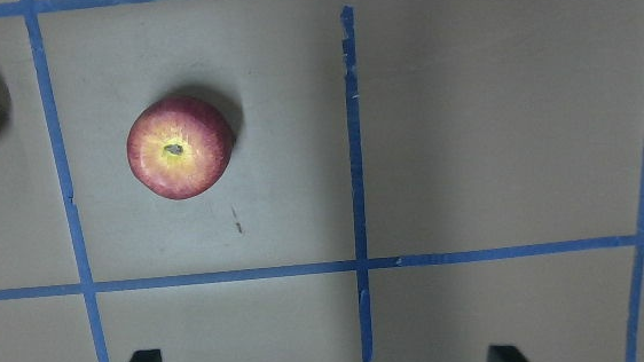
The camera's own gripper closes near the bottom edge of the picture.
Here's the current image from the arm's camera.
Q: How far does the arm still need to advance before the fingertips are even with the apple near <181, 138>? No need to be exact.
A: 21 centimetres
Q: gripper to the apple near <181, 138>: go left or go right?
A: left
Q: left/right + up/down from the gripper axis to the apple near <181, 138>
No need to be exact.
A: left by 8 centimetres, up by 5 centimetres
